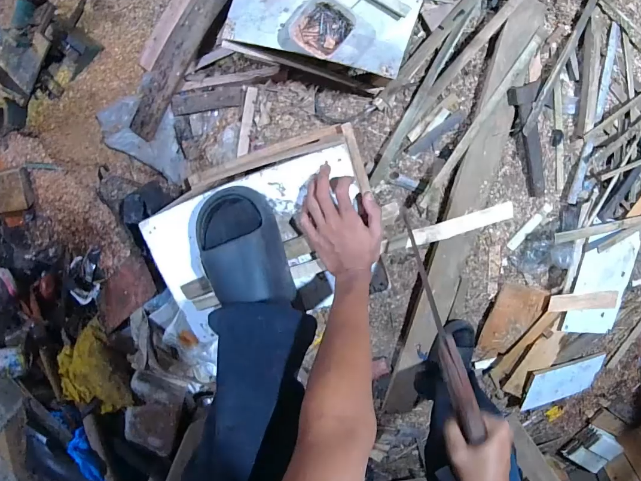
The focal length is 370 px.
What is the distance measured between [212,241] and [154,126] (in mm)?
489

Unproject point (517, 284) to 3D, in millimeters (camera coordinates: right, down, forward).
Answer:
(524, 118, 886)

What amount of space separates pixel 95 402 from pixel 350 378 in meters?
1.032

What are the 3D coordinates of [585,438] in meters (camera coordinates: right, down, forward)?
(1.016, 0.812, 1.036)

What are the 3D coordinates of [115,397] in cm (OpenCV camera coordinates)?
(-62.9, 44.1, 89.5)

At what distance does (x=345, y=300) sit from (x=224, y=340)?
149mm

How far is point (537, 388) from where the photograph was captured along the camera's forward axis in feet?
3.094

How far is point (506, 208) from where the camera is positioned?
19.02 inches

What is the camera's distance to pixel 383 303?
94.2cm

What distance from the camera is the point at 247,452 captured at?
0.266m

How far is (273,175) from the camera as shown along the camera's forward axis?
0.504m

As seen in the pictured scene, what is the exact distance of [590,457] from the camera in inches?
40.77

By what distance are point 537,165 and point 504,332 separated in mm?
488

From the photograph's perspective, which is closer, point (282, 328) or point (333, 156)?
point (282, 328)

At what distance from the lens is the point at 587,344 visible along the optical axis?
3.070 ft

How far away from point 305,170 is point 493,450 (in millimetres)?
413

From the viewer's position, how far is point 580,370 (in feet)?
3.133

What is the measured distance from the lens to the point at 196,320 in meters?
0.582

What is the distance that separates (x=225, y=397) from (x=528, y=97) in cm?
79.7
